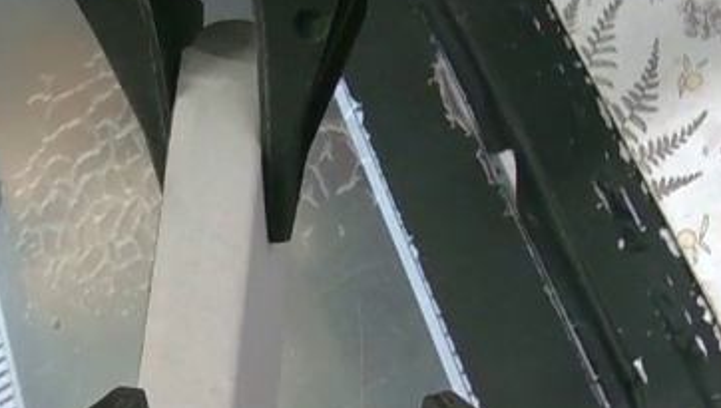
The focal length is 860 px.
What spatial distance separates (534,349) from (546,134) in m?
0.109

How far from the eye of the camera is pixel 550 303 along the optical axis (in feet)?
1.418

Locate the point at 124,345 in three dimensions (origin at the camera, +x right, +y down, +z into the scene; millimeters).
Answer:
(-165, 99, 583)

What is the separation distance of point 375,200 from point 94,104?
26.3cm

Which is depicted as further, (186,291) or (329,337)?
(329,337)

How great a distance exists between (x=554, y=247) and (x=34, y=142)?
0.429 m

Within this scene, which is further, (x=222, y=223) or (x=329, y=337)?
(x=329, y=337)

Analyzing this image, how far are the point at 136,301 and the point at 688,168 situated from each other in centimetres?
36.0

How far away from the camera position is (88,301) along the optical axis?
0.610m

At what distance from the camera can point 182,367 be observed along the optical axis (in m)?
0.213

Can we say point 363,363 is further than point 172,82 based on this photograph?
Yes

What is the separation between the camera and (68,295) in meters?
0.622

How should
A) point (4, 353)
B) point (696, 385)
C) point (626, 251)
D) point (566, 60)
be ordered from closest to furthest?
point (696, 385), point (626, 251), point (566, 60), point (4, 353)

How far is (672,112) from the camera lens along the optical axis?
42.0cm

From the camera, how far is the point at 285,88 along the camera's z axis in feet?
0.738

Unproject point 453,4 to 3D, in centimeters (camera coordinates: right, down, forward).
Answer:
(4.9, -10.8, 49.0)

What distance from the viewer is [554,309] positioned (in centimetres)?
43.1

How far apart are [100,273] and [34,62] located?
195 mm

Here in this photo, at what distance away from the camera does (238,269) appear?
0.222 m

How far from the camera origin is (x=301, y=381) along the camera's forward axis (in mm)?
499

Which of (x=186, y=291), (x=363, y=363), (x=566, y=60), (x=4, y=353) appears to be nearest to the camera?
(x=186, y=291)

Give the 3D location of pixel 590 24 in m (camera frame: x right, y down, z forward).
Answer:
(0.112, -0.088, 0.448)
